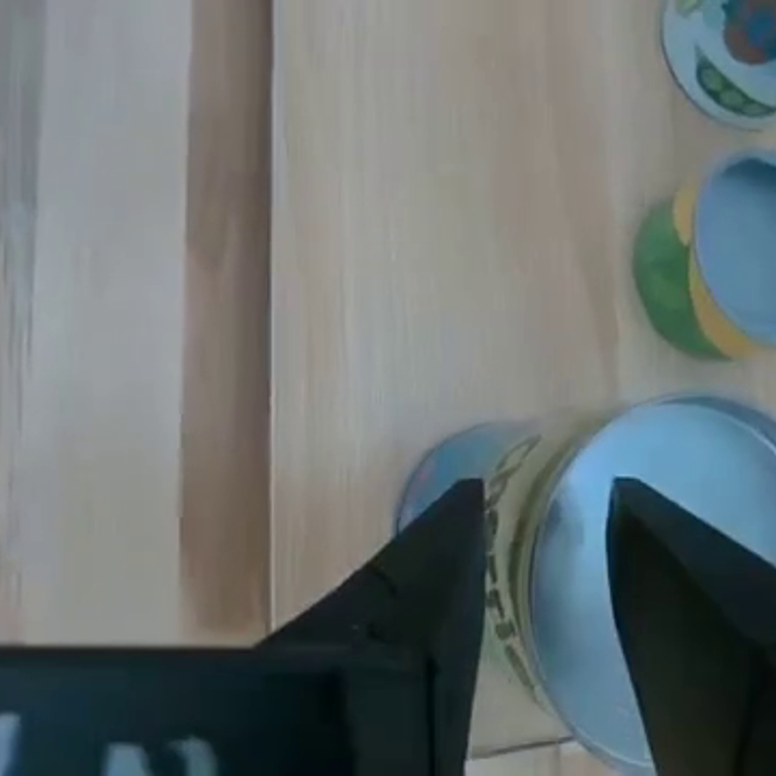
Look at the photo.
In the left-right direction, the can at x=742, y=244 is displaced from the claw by seven centimetres to the right.
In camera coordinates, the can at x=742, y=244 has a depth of twenty-one centimetres.
